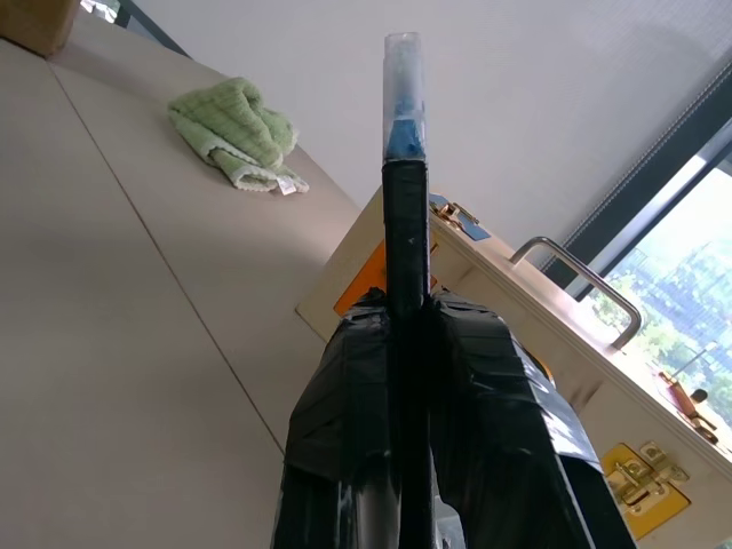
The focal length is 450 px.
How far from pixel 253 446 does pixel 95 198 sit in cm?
21.3

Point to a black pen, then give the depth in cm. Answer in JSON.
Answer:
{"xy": [407, 207], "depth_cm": 9.3}

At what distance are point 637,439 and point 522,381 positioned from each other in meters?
0.258

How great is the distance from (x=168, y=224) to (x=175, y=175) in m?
0.095

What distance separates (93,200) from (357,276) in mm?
193

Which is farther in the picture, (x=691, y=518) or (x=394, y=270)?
(x=691, y=518)

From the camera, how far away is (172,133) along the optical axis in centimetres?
49.0

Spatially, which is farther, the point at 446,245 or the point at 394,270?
the point at 446,245

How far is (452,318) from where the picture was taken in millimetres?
76

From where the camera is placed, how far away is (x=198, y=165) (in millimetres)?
467

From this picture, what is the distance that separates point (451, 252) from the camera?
29.7cm

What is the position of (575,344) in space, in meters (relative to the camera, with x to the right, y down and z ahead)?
(0.129, 0.042, 0.270)

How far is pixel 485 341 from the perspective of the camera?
2.74 inches

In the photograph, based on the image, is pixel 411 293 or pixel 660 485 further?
pixel 660 485

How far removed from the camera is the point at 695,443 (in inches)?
9.92

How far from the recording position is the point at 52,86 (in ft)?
1.341

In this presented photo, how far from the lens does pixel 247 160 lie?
0.501 m

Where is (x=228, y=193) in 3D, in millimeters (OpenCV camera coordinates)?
(-134, -82, 452)
